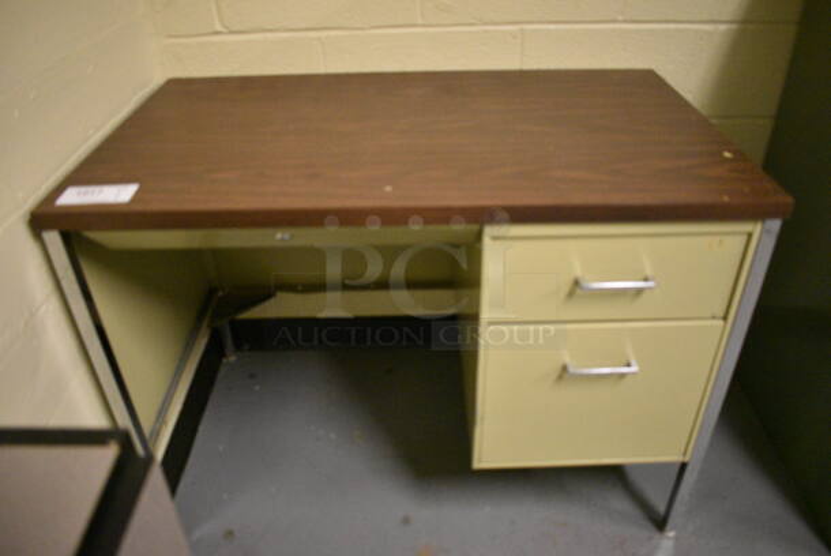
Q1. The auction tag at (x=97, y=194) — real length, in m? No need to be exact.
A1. 0.12 m

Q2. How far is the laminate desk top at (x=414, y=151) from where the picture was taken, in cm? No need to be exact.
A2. 138 cm

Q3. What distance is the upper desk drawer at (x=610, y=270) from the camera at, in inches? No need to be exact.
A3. 50 in

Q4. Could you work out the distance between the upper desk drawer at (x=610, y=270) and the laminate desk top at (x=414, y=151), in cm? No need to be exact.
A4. 38 cm

